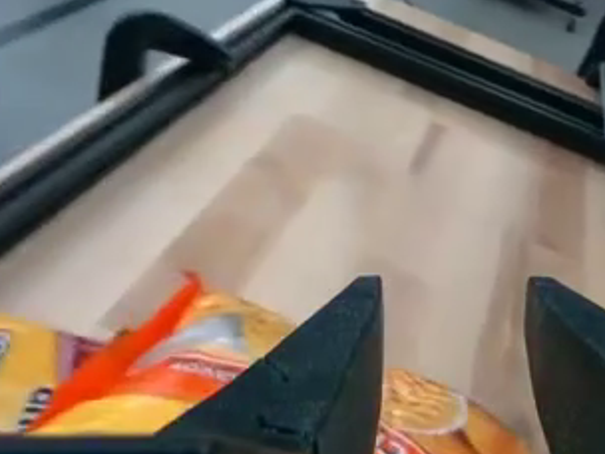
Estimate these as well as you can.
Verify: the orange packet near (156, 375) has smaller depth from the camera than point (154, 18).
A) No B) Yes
B) Yes
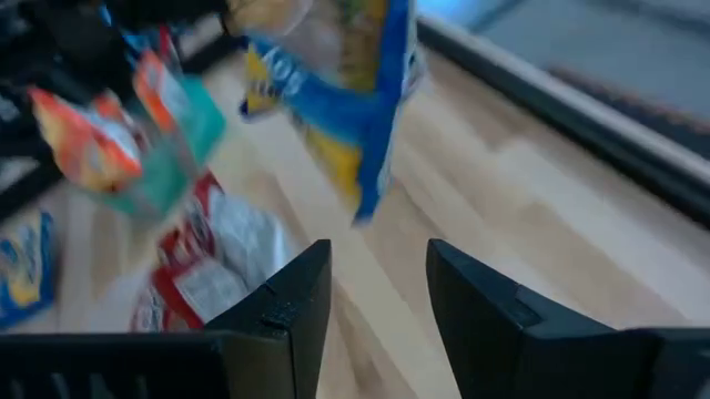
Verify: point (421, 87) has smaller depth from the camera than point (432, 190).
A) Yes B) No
B) No
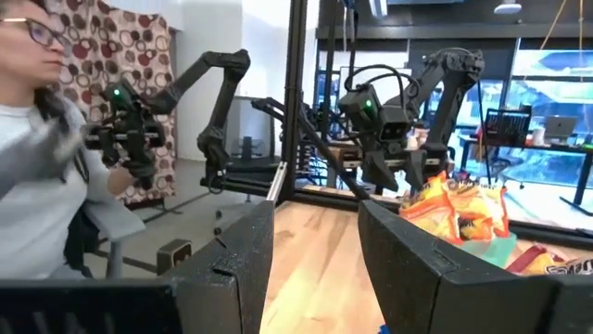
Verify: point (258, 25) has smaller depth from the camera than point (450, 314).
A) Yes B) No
B) No
